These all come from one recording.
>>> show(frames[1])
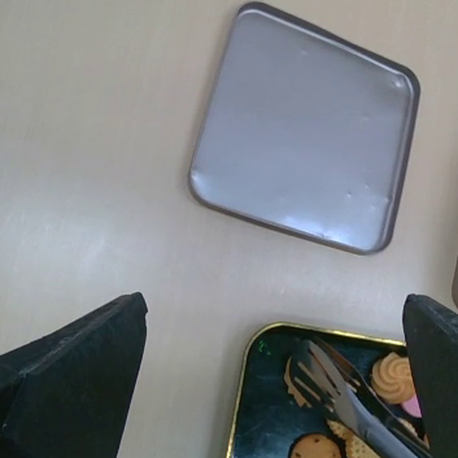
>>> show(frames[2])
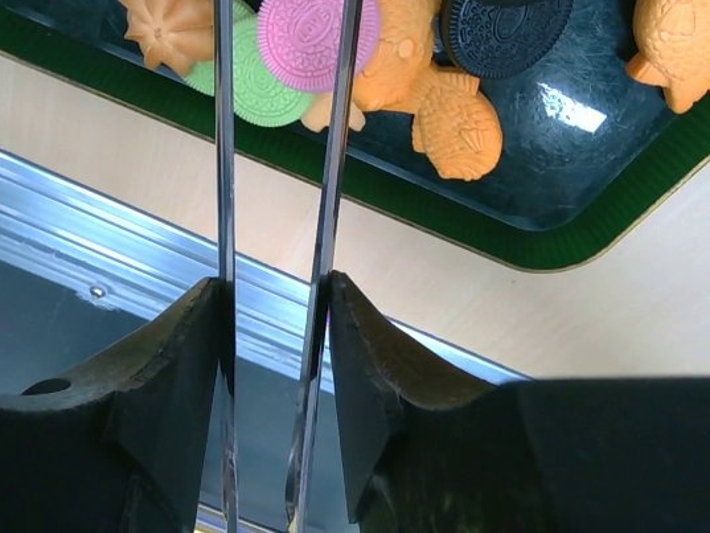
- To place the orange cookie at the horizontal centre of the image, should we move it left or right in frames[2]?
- Left
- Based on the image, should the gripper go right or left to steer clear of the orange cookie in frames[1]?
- Left
